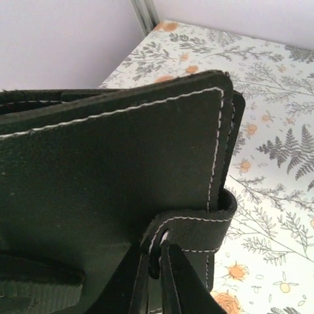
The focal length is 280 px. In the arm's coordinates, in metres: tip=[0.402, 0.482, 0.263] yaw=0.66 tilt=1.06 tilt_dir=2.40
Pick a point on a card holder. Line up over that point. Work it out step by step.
Card holder: at (91, 170)
Going straight down, the gripper lands at: (158, 259)
Error right in the image ≈ -0.005 m
Error up in the image ≈ 0.011 m
Image right, in the arm's axes = (cos(yaw), sin(yaw)) = (cos(0.66), sin(0.66)) = (0.790, 0.613)
Image up, in the arm's axes = (-sin(yaw), cos(yaw)) = (-0.613, 0.790)
Move = error right × image right + error up × image up = -0.005 × (0.790, 0.613) + 0.011 × (-0.613, 0.790) = (-0.011, 0.006) m
Target = tip + move = (0.402, 0.482) + (-0.011, 0.006) = (0.391, 0.488) m
Length of the move = √((-0.011)² + 0.006²) = 0.013 m
Lined up to begin with (within 0.02 m)? 0.013 < 0.02, so yes
